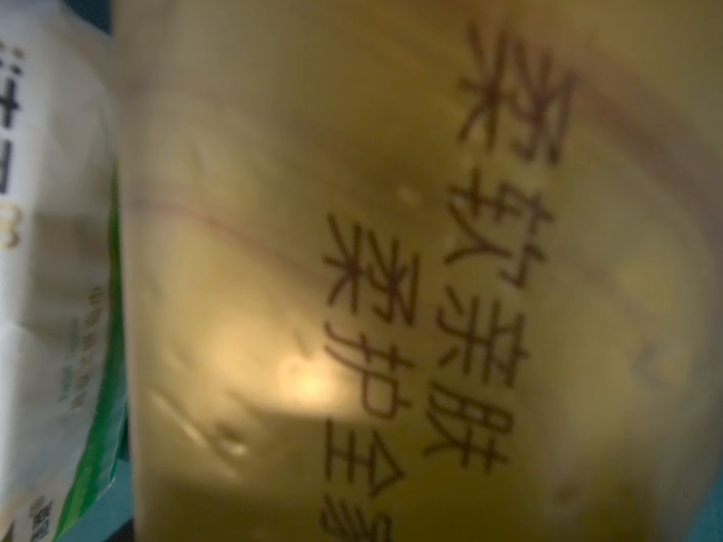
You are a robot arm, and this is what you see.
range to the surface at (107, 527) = 15 cm
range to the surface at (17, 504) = 9 cm
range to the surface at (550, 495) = 6 cm
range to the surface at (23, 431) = 8 cm
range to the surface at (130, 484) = 14 cm
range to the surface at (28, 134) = 6 cm
